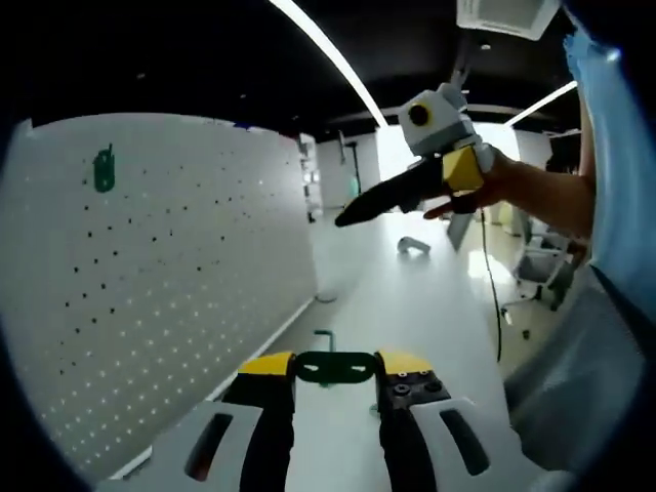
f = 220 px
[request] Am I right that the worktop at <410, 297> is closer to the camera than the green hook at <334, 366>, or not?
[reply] no
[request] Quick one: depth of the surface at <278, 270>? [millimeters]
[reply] Approximately 396 millimeters.
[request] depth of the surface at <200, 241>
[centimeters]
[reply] 24.3 centimeters.
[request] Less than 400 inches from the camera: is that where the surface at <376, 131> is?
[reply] yes
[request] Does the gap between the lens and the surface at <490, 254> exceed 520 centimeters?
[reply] no
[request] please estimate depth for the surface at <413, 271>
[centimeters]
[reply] The depth is 59.2 centimeters.
